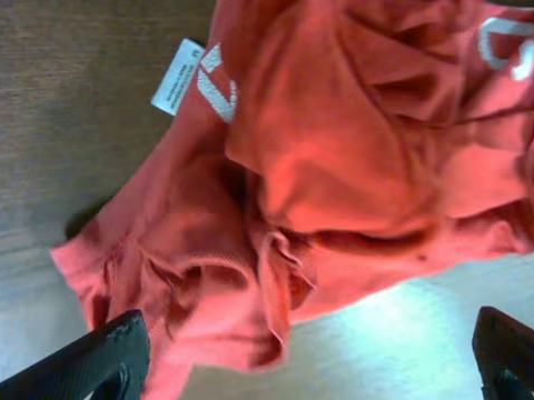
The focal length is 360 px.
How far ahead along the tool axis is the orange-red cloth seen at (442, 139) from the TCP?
0.093 m.
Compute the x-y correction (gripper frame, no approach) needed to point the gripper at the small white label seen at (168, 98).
Left 0.066 m and up 0.042 m.
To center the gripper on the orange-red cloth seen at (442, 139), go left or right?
Right.
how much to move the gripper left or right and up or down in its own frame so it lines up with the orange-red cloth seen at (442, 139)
Right 0.060 m and up 0.024 m.
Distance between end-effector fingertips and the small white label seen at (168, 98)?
0.126 m.
